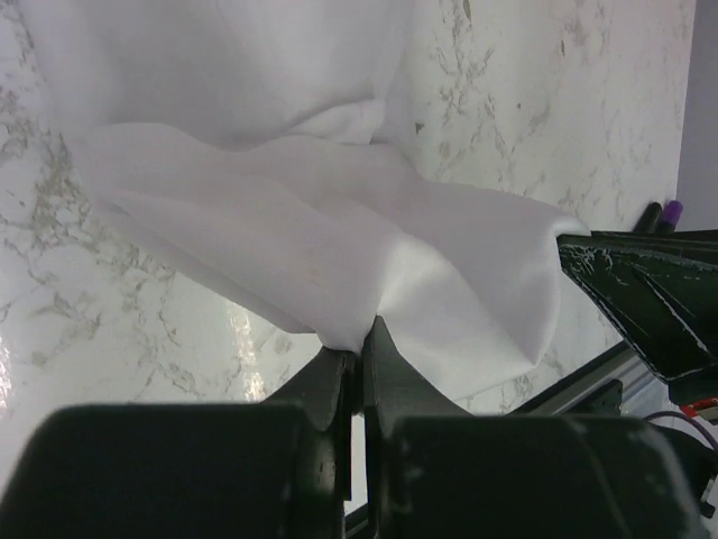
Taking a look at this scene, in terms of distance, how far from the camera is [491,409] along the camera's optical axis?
45.2 centimetres

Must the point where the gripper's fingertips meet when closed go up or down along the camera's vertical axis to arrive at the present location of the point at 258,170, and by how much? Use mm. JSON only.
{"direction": "up", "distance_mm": 76}

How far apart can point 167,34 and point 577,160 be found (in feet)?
1.293

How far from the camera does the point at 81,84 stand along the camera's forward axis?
0.209 meters

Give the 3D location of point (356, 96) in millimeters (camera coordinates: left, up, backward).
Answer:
(6, 116, -290)

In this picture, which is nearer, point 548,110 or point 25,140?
point 25,140

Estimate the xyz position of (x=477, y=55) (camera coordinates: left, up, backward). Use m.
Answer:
(-0.089, 0.172, -0.348)

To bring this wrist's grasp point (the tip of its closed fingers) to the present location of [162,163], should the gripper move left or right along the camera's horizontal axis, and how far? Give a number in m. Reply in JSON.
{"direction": "left", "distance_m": 0.103}

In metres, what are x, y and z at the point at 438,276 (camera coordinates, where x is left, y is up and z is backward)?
(-0.028, -0.002, -0.169)

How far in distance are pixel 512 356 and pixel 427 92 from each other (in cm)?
22.4

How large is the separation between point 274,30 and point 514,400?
1.358 feet

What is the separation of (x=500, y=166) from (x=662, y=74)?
1.003 feet

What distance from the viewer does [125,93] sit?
220 millimetres

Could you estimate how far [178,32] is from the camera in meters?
0.227

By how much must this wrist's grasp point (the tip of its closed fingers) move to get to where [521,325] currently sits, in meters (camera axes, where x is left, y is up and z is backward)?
(-0.069, -0.005, -0.040)

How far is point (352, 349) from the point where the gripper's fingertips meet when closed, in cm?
3.6

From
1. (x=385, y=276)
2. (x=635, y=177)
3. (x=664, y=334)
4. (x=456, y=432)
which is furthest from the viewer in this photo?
(x=635, y=177)

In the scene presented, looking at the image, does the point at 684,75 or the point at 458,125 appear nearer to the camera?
the point at 458,125

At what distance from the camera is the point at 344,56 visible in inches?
11.09

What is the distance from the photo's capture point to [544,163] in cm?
42.3

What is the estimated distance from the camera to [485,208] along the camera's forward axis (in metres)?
0.227

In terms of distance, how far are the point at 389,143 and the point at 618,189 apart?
34.1 centimetres

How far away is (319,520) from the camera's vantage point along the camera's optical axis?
58 mm

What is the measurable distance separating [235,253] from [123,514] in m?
0.147

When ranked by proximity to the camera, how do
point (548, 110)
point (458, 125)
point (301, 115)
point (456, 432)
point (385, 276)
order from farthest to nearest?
1. point (548, 110)
2. point (458, 125)
3. point (301, 115)
4. point (385, 276)
5. point (456, 432)

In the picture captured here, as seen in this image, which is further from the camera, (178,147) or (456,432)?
(178,147)

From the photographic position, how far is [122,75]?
0.218 m
